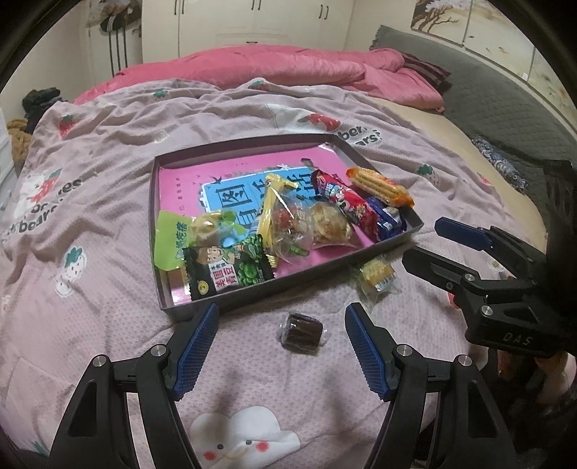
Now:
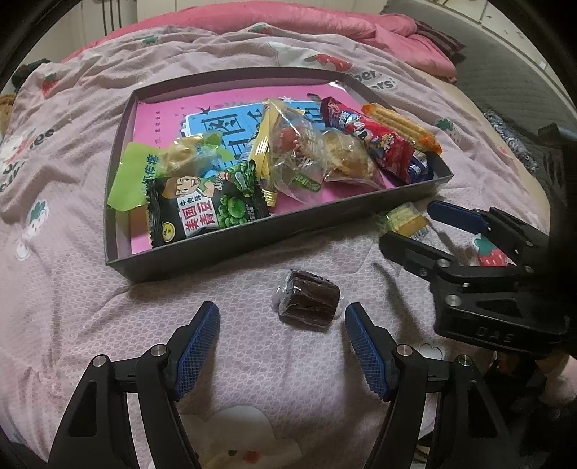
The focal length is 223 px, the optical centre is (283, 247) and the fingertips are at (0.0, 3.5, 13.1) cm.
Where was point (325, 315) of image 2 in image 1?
[313, 343]
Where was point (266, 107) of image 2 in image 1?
[267, 183]
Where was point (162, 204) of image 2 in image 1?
[196, 267]
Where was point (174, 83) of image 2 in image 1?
[189, 151]
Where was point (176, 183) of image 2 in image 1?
[207, 252]
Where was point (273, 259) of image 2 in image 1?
[277, 305]
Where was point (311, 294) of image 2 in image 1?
[303, 329]
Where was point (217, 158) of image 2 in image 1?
[233, 229]
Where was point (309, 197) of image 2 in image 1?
[301, 260]
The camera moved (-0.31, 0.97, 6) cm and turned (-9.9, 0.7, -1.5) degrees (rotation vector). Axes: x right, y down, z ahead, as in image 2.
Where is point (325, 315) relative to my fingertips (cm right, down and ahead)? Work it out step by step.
Match in image 1: (313, 343)
Lens distortion: small
Without the rotation = (313, 343) rotated by (9.9, -0.7, 1.5) degrees = (307, 301)
Shift in x = 307 - 325 = -18 px
Pixels from centre = 307 - 283 = 24 px
Depth = (focal length * move right - pixels from centre * move ahead) / shift = (223 * (-0.31) - 24 * 6) / (-18) = (-69.13 - 144) / (-18) = -213.13 / (-18) = 11.8 cm
Right of the camera ~ 2.3 cm
Down from the camera ~ 3.8 cm
Offset = (right, down, depth) - fingertips = (2.3, 3.8, 11.8) - (0.0, 3.5, 13.1) = (2.3, 0.3, -1.3) cm
Between the fingers? maybe
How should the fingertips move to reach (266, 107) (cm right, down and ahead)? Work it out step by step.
Match in image 1: (267, 183)
Lens distortion: too large to triangulate
Depth by eye ~ 16.7 cm
Right of the camera ~ -1.5 cm
Down from the camera ~ -12.2 cm
Offset = (right, down, depth) - fingertips = (-1.5, -12.2, 16.7) - (0.0, 3.5, 13.1) = (-1.5, -15.7, 3.6) cm
Between the fingers? no
